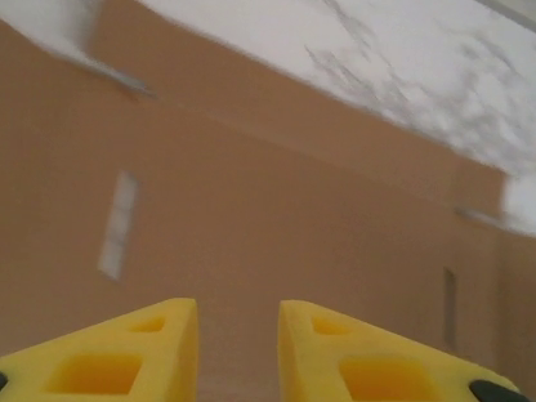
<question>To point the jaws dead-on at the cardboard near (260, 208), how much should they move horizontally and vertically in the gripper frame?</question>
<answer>1.2 centimetres to the right, then 11.1 centimetres down.</answer>
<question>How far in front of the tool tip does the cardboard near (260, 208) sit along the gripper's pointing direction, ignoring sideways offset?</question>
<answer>20.4 centimetres.</answer>
